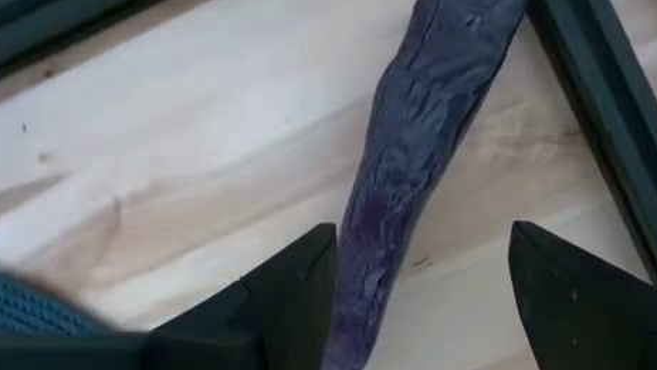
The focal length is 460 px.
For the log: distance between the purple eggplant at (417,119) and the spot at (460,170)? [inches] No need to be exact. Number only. 2
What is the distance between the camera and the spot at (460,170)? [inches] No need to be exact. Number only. 7
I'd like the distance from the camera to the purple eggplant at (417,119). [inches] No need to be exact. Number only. 6
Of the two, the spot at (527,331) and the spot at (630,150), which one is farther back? spot at (630,150)
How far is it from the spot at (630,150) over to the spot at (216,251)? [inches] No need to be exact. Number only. 6
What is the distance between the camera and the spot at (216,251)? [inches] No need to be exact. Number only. 8
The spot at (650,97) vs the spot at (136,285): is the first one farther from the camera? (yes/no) No.
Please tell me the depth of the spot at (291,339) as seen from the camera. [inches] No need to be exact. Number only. 3
